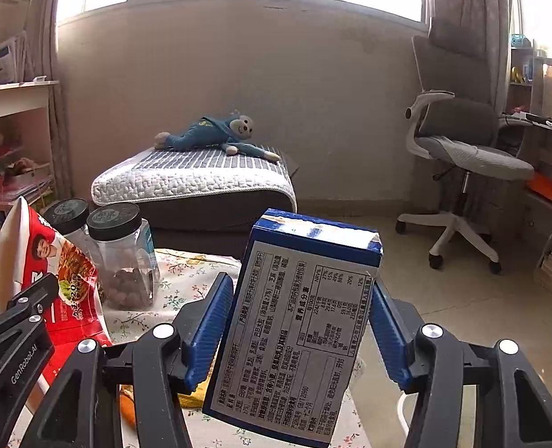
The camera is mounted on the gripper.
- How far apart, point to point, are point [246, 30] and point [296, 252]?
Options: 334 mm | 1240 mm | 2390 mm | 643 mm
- 1240 mm
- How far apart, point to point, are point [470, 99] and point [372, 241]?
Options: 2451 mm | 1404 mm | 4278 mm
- 1404 mm
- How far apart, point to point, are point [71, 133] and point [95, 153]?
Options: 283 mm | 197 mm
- 197 mm
